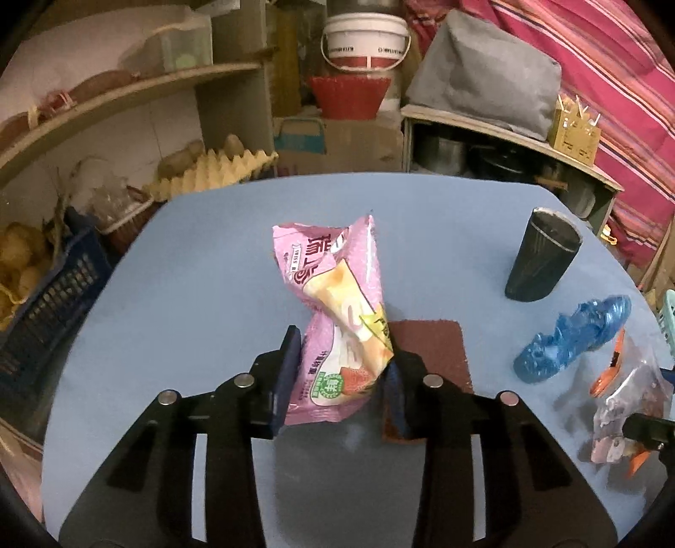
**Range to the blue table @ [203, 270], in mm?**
234 millimeters

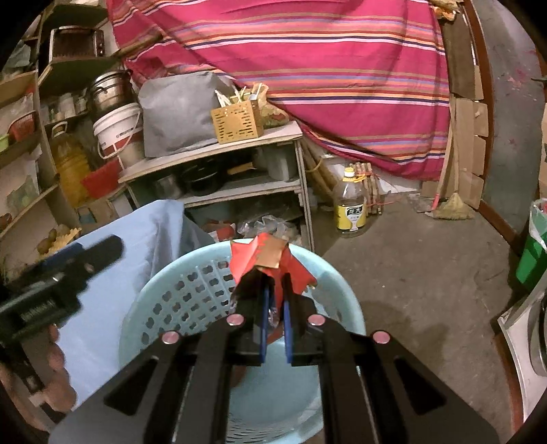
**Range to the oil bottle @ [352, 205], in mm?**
915 millimeters

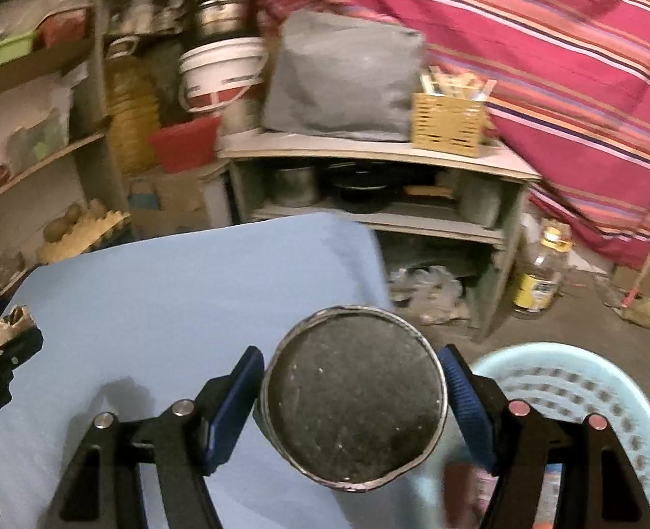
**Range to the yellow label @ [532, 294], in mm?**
814 millimeters

